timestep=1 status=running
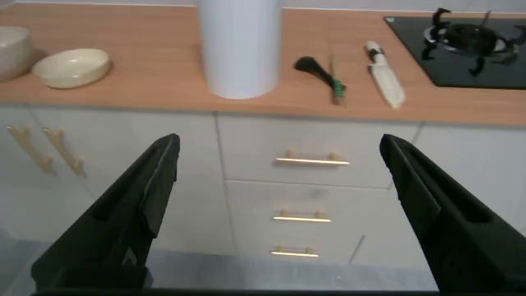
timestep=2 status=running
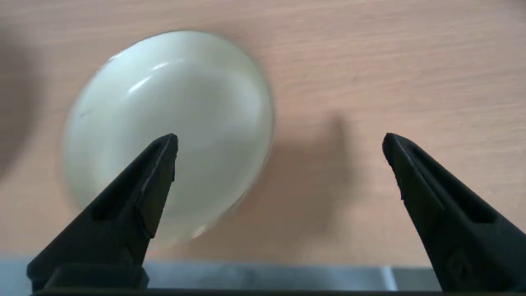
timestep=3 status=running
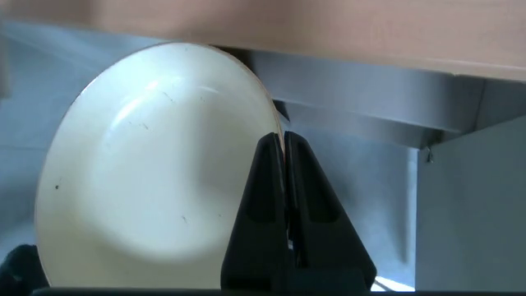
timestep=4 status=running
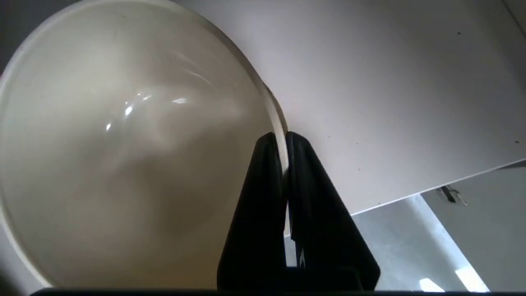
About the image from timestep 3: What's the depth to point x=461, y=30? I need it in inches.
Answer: Close to 7.2 inches.
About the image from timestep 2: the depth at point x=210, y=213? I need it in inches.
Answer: The depth is 7.3 inches.
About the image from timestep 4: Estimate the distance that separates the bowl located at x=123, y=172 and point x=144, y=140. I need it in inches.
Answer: approx 1.0 inches
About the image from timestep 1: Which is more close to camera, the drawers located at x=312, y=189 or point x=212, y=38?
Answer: Closer: point x=212, y=38
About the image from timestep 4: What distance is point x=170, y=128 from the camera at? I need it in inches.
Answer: It's roughly 7.1 inches from the lens.
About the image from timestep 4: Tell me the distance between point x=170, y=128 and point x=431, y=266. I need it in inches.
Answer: Approximately 20.2 inches.
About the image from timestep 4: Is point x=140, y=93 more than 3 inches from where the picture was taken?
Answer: Yes.
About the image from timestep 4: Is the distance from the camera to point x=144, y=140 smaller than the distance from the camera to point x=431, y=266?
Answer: Yes.
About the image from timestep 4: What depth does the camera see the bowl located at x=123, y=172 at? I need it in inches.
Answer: Close to 6.9 inches.
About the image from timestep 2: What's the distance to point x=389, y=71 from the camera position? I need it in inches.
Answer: Close to 8.4 inches.
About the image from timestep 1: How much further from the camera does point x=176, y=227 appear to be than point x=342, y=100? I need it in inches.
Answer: Something like 12.8 inches.
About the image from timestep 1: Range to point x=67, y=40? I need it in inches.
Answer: Approximately 25.6 inches.
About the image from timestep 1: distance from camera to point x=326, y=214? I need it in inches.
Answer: Around 26.8 inches.
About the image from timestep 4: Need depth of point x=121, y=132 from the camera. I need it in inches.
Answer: Its depth is about 6.9 inches.
